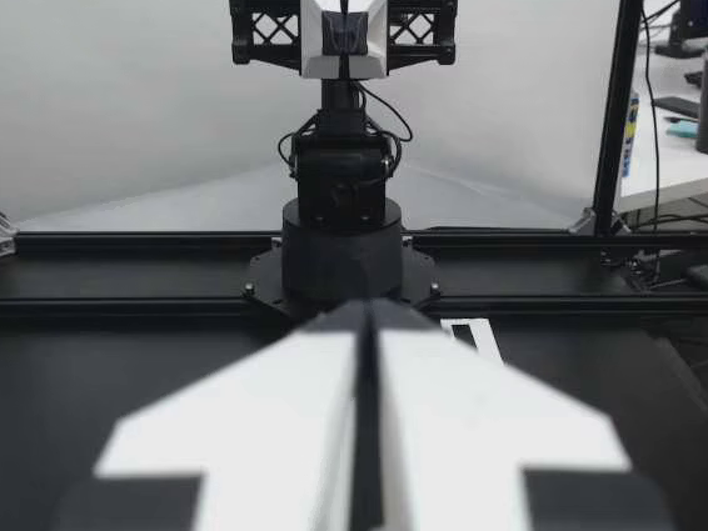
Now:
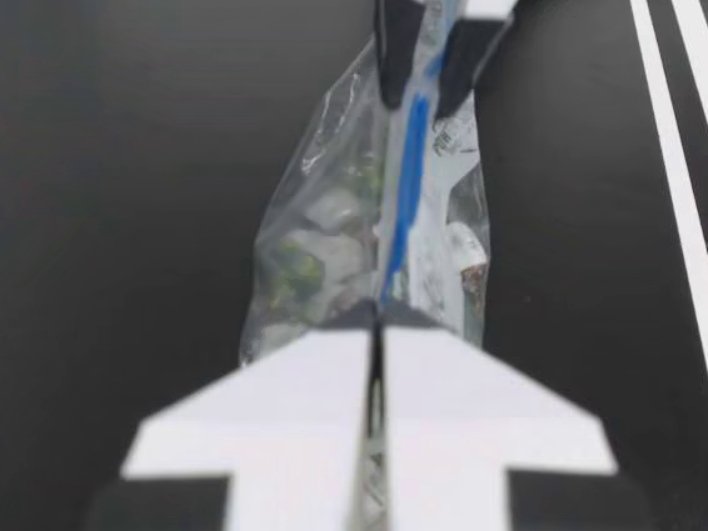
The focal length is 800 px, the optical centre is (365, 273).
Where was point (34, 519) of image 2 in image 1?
out of view
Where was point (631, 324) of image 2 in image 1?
out of view
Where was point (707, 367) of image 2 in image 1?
out of view
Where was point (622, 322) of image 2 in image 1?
out of view
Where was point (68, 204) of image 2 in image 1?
out of view
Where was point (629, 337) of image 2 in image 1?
out of view
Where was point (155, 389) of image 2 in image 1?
out of view
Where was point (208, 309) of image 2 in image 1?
out of view
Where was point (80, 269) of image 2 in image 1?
out of view
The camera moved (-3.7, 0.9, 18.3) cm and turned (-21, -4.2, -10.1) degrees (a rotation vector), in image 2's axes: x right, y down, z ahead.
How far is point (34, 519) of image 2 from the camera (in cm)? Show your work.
Match in image 1: out of view, so can't triangulate
Depth ≈ 22.4 cm
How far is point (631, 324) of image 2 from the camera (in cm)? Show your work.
Match in image 1: out of view, so can't triangulate
Depth ≈ 25.5 cm
